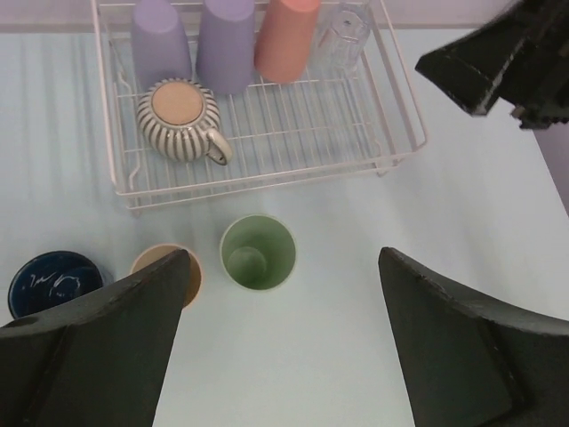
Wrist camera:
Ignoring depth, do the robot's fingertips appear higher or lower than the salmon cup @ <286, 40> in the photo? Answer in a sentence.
The robot's fingertips are lower in the photo.
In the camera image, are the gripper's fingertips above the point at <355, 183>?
No.
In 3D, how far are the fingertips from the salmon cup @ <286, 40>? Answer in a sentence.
The gap from the gripper tips to the salmon cup @ <286, 40> is around 408mm.
